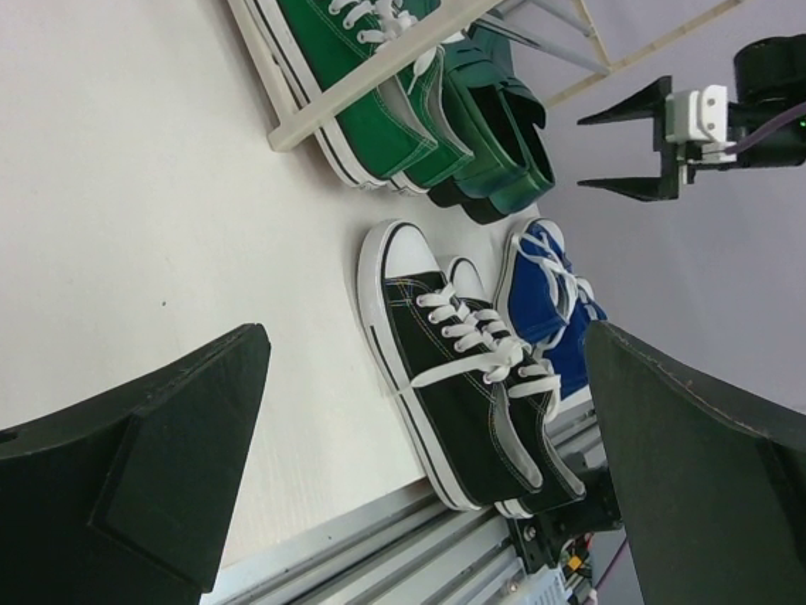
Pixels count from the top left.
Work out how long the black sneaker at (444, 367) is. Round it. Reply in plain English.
The estimated length of the black sneaker at (444, 367) is 0.25 metres.
